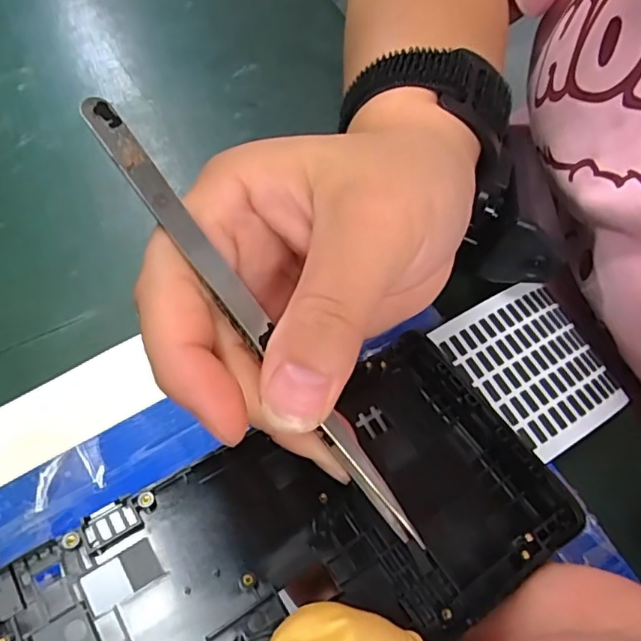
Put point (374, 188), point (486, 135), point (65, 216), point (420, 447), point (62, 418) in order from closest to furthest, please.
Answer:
point (374, 188) < point (420, 447) < point (486, 135) < point (62, 418) < point (65, 216)

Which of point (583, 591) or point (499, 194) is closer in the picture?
point (583, 591)

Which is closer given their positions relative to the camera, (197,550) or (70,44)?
(197,550)

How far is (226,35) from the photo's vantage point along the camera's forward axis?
32.0 cm

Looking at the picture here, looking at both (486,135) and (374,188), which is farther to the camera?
(486,135)

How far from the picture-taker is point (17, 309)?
0.811 ft

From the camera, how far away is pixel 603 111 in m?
0.226

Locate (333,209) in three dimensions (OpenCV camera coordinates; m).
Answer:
(0.003, -0.026, 0.131)

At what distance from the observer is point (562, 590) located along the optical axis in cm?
14.3

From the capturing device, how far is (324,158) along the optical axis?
14.2cm

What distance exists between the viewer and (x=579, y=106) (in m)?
0.235

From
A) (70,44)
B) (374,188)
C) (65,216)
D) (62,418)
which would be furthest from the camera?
(70,44)

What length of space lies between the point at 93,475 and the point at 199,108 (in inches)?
7.67

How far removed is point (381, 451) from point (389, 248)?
0.066m

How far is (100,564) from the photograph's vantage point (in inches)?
5.47

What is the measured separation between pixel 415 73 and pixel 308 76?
125 mm

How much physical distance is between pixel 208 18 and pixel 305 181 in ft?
0.803

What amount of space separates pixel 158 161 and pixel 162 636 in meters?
0.218

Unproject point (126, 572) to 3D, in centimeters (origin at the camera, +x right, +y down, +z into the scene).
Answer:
(-4.9, 6.3, 13.8)

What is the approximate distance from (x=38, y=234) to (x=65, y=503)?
13.3cm

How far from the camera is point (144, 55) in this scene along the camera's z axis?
0.313 metres

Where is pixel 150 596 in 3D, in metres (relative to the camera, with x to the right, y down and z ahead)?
(-0.042, 0.067, 0.135)

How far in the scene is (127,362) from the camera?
0.228 m
